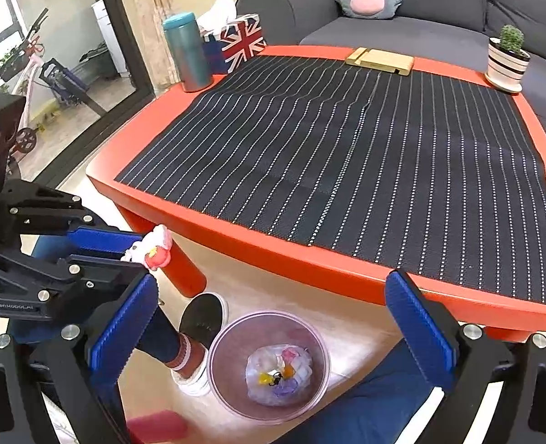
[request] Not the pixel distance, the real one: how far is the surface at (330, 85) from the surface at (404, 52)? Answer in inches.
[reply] about 14.5 in
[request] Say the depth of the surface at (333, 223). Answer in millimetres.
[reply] about 261 mm
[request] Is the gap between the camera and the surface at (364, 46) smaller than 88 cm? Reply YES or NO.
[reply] YES
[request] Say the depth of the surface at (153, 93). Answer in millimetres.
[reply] about 1594 mm
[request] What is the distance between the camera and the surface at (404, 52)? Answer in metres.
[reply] about 0.586 m
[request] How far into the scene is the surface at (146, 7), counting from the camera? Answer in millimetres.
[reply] about 1069 mm
